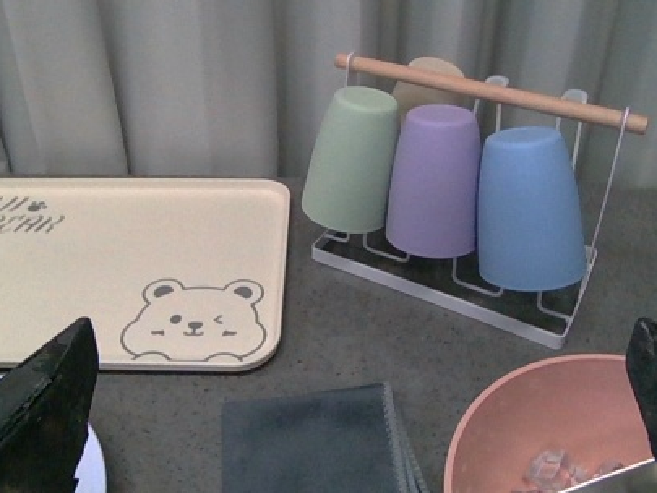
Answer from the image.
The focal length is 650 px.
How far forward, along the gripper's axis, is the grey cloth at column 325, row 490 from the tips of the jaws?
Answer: 17.3 cm
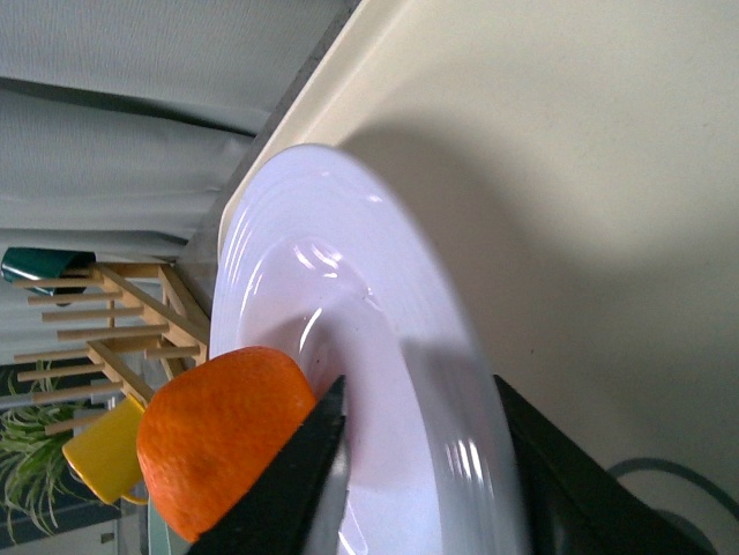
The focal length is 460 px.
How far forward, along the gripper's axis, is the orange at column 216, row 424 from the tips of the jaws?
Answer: 3.3 cm
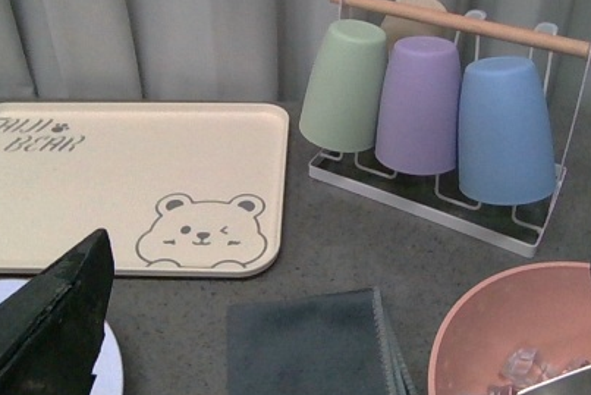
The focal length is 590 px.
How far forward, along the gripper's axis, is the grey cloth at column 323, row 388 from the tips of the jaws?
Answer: 17.1 cm
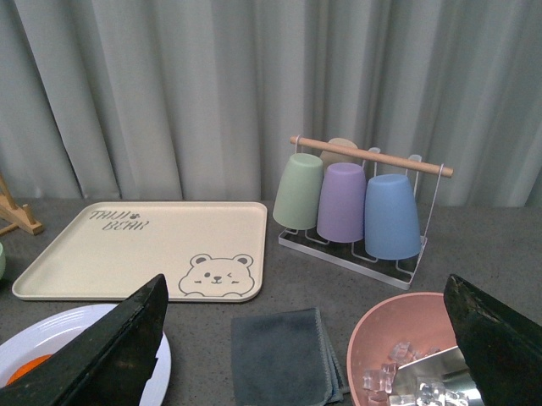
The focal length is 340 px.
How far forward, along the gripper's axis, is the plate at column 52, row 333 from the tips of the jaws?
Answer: 20.3 cm
